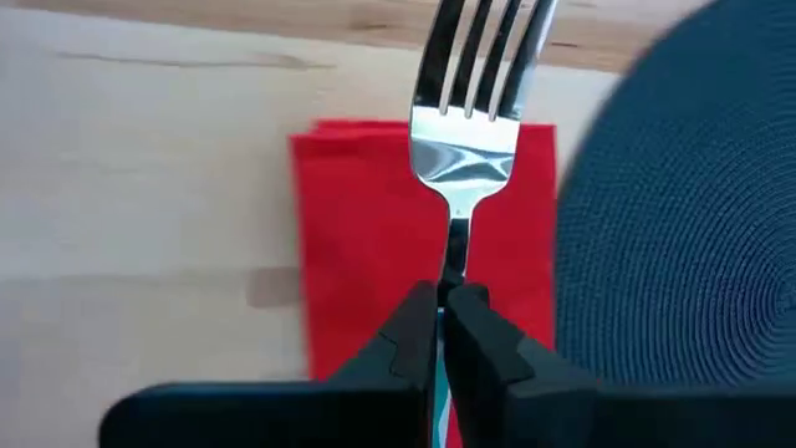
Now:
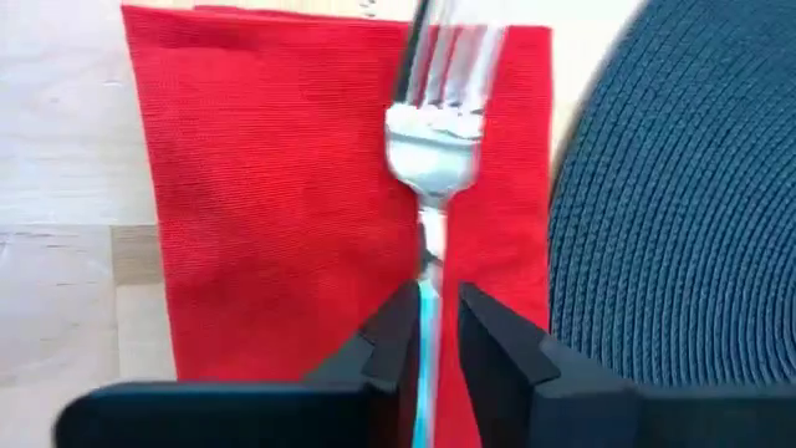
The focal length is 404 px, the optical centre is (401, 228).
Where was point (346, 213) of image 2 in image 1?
[410, 254]
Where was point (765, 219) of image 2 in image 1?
[712, 242]
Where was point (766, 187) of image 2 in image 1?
[711, 218]
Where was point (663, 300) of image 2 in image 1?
[635, 306]
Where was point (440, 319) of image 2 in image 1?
hidden
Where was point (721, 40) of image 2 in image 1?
[670, 113]
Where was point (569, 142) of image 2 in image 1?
[560, 194]
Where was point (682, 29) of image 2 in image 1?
[640, 108]
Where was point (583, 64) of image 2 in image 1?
[569, 137]
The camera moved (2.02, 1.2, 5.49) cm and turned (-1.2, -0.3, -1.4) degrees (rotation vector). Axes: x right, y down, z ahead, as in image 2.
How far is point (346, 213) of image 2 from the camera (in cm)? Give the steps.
In image 1: (410, 254)
Lens distortion: small
Corrected for the turn = (410, 254) rotated by (1.2, 0.3, 1.4) degrees = (412, 246)
Parallax in x = 412 - 346 = 66 px
Pixels from centre = 412 - 401 = 11 px
Depth = (focal length * move right - pixels from centre * move ahead) / parallax = (404 * 2.02 - 11 * 5.49) / 66 = (816.08 - 60.39) / 66 = 755.69 / 66 = 11.4 cm
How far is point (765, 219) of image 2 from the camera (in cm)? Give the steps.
In image 1: (712, 242)
Lens distortion: small
Corrected for the turn = (712, 242) rotated by (1.2, 0.3, 1.4) degrees = (715, 241)
Parallax in x = 715 - 765 = -50 px
Pixels from centre = 715 - 401 = 314 px
Depth = (focal length * move right - pixels from centre * move ahead) / parallax = (404 * 2.02 - 314 * 5.49) / (-50) = (816.08 - 1723.86) / (-50) = -907.78 / (-50) = 18.2 cm
